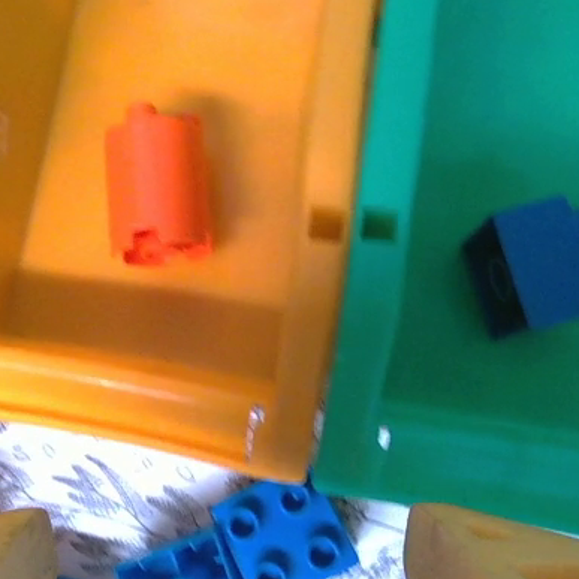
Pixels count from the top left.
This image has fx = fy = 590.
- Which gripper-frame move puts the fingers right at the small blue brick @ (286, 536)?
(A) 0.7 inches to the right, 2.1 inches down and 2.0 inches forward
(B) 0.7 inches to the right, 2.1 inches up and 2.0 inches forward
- (A) 0.7 inches to the right, 2.1 inches down and 2.0 inches forward
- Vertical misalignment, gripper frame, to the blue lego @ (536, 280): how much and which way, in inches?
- 0.7 inches up
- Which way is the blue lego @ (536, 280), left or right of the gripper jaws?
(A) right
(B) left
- (A) right
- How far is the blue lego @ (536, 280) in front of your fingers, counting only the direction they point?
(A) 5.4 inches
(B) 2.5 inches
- (B) 2.5 inches
